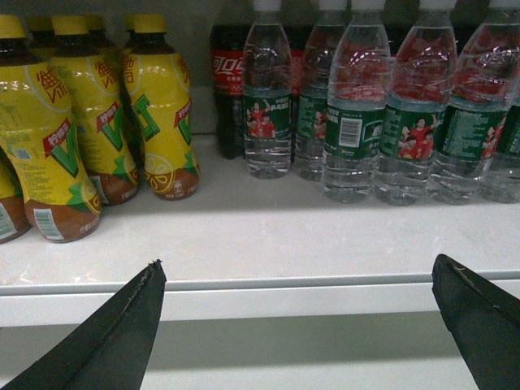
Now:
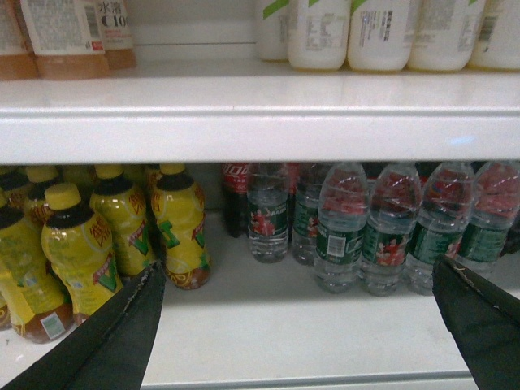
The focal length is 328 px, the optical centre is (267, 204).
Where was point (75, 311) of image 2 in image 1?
[26, 199]
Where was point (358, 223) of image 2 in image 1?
[377, 101]
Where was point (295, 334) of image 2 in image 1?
[300, 238]
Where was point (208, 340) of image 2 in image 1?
[193, 243]
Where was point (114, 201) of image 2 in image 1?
[77, 65]
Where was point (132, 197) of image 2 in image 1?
[99, 64]
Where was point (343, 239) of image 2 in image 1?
[358, 121]
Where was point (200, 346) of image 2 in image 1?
[182, 249]
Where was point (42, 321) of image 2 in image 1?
out of view
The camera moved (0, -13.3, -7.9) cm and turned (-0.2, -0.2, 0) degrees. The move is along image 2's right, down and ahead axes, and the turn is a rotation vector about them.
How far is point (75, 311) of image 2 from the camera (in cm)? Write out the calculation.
Same point in image 1: (26, 199)
Lens distortion: small
Without the rotation = (26, 199) rotated by (0.2, 0.2, 0) degrees = (28, 198)
Parallax in y = 198 - 311 = -113 px
Pixels from centre = 198 - 204 = -6 px
Depth = (focal length * move down - pixels from centre * move ahead) / parallax = (328 * (-13.3) - (-6) * (-7.9)) / (-113) = (-4362.4 - 47.4) / (-113) = -4409.8 / (-113) = 39.0 cm
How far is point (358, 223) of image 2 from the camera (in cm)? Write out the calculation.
Same point in image 1: (377, 101)
Lens distortion: small
Without the rotation = (377, 101) rotated by (0.2, 0.2, 0) degrees = (378, 100)
Parallax in y = 100 - 223 = -123 px
Pixels from centre = 100 - 204 = -104 px
Depth = (focal length * move down - pixels from centre * move ahead) / parallax = (328 * (-13.3) - (-104) * (-7.9)) / (-123) = (-4362.4 - 821.6) / (-123) = -5184 / (-123) = 42.1 cm
